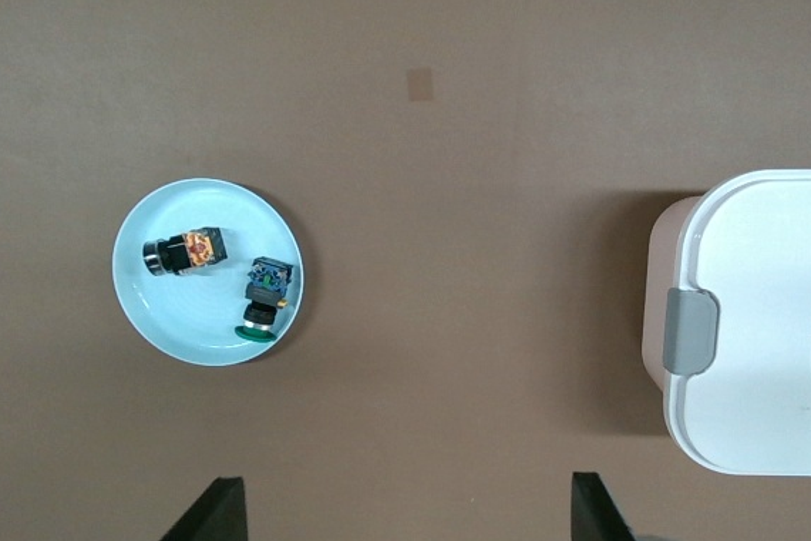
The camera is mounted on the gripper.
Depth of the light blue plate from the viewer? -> That's 55.9 centimetres.
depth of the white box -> I'd say 41.6 centimetres.
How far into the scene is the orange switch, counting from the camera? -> The orange switch sits about 51.4 centimetres away.
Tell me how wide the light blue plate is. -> Around 18.9 centimetres, I'd say.
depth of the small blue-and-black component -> 52.4 centimetres from the camera.
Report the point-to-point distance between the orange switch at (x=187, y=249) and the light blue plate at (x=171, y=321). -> It comes to 9.1 centimetres.
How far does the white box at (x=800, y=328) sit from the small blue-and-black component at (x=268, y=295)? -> It's about 45.2 centimetres.
